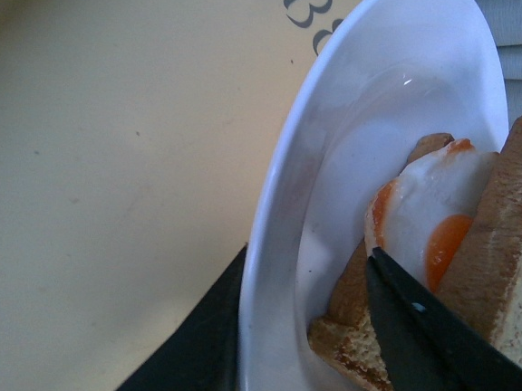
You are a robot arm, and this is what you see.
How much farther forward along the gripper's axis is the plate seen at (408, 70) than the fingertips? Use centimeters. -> 6.0 cm
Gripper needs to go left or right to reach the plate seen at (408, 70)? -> right
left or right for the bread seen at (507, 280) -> right
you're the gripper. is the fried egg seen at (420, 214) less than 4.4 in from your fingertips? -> yep
